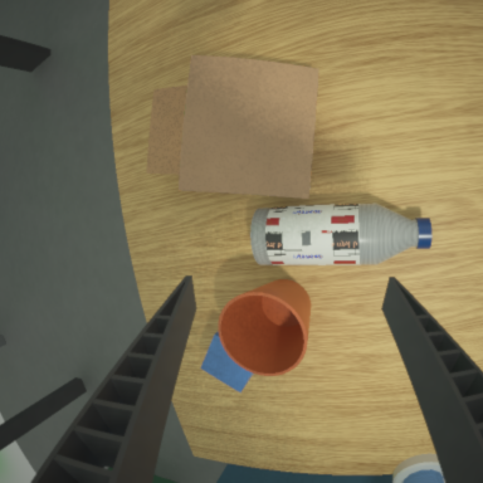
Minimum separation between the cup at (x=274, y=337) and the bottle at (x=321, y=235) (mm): 20 millimetres
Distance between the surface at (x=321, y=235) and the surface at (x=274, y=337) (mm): 137 millimetres
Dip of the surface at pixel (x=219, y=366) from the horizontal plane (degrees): 0 deg
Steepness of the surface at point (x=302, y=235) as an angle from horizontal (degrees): 7 deg
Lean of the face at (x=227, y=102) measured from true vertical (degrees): 63 deg
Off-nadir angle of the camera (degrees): 25 deg
